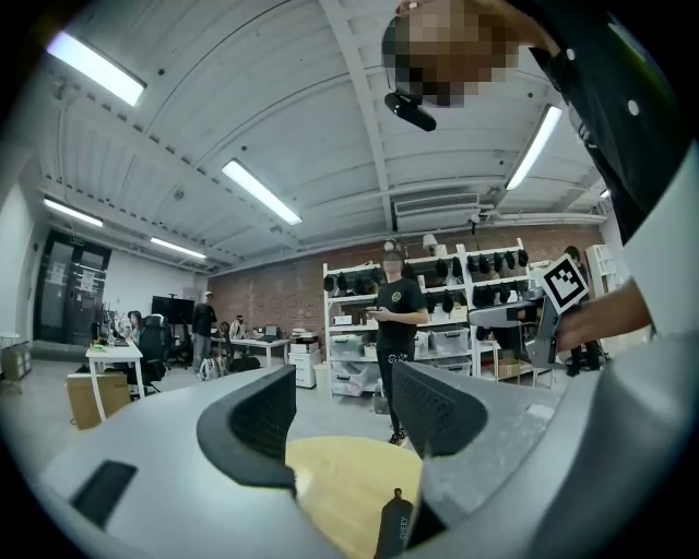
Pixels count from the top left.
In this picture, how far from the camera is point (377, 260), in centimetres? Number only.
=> 307.4
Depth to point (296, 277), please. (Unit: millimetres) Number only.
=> 3489
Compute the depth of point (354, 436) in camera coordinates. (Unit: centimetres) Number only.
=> 124.4
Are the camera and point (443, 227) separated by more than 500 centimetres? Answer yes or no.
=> no
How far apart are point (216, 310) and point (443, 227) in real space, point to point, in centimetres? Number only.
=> 603.0
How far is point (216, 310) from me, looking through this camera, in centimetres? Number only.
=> 405.3
